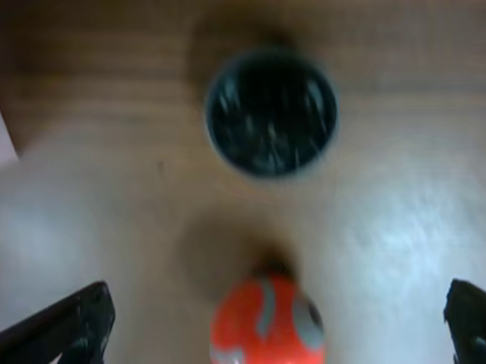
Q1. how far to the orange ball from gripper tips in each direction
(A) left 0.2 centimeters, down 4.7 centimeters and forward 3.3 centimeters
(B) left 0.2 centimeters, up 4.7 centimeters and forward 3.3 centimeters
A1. (A) left 0.2 centimeters, down 4.7 centimeters and forward 3.3 centimeters

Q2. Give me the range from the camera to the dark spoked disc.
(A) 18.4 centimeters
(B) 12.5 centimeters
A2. (B) 12.5 centimeters

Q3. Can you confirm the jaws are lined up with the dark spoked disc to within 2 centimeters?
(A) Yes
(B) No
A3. (B) No

